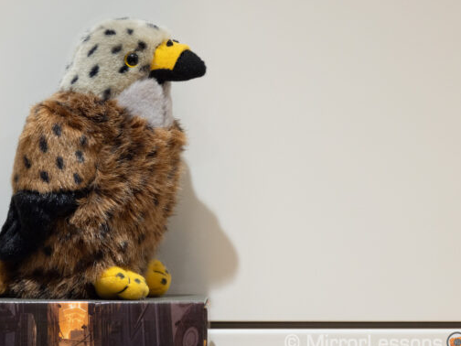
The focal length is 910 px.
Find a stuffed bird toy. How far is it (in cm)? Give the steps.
Pixel: (85, 180)
Endpoints: (11, 296), (176, 40)
Size in the image = √((176 - 11)² + (296 - 40)²) = 305 px
Physical size ≈ 18.0 cm
Depth = focal length · physical size / size in the image = 910 · 18.0 / 305 = 53.7 cm
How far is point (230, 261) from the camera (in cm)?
60.5
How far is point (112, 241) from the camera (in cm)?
52.9
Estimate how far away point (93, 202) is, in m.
0.529
